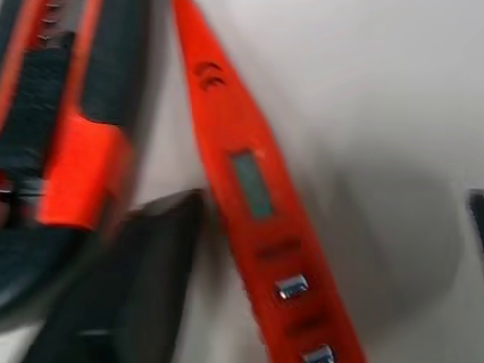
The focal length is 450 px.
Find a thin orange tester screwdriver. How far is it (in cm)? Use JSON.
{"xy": [307, 331], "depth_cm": 8.6}
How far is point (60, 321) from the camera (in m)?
0.061
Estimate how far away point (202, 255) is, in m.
0.101
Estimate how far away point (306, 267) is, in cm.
9.0
